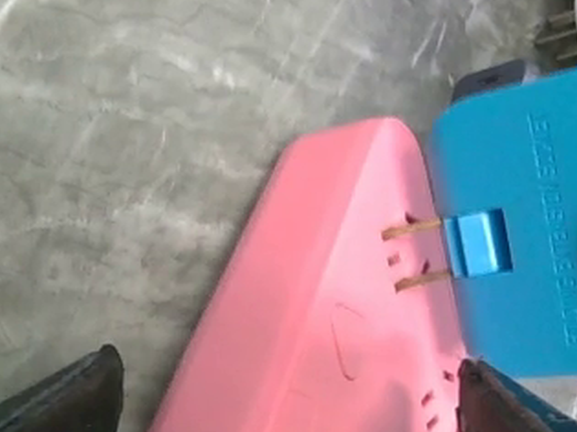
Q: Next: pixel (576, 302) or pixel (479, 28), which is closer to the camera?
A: Pixel (576, 302).
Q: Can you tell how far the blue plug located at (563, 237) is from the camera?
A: Roughly 5.9 inches.
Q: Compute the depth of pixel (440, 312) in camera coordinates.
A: Roughly 7.0 inches.
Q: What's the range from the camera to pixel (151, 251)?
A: Roughly 6.5 inches.
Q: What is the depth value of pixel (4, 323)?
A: Roughly 5.5 inches.
